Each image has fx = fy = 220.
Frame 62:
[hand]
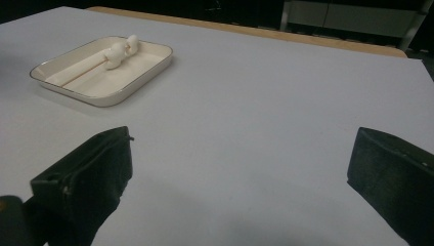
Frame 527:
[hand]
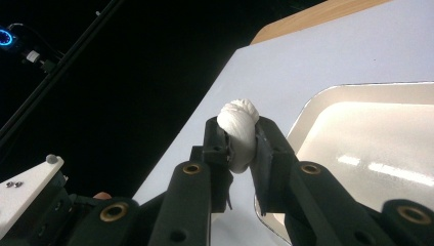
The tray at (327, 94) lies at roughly 228 mm from the camera.
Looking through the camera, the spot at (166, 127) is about 1067 mm away.
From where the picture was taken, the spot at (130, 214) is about 55 mm away.
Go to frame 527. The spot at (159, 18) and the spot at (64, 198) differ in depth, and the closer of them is the spot at (64, 198).
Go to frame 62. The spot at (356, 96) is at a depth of 269 mm.
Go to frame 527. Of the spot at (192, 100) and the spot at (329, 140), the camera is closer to the spot at (329, 140).
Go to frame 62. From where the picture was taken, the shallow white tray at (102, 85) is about 291 mm away.
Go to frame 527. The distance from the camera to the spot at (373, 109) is 196 mm.
